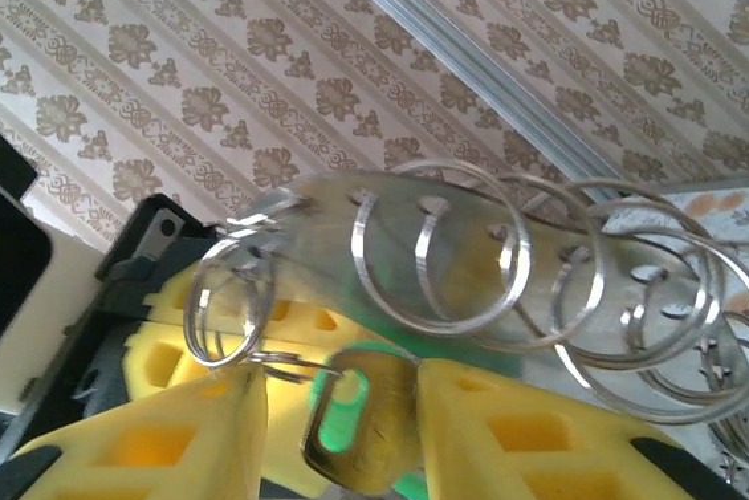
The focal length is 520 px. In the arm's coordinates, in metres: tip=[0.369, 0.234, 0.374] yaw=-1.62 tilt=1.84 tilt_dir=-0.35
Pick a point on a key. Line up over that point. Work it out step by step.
Key: at (378, 439)
Spot straight below the gripper: (341, 383)
Gap right in the picture ≈ -0.004 m
Gap up in the picture ≈ 0.003 m
Picture right, in the arm's axes = (cos(yaw), sin(yaw)) = (cos(-1.62), sin(-1.62)) = (-0.049, -0.999)
Picture up, in the arm's axes = (-sin(yaw), cos(yaw)) = (0.999, -0.049)
Move = gap right × picture right + gap up × picture up = -0.004 × (-0.049, -0.999) + 0.003 × (0.999, -0.049) = (0.003, 0.004) m
New position = tip + move = (0.369, 0.234) + (0.003, 0.004) = (0.372, 0.238) m
Distance to move = √(0.003² + 0.004²) = 0.005 m
Lined up before the move (within 0.02 m)? 0.005 < 0.02, so yes
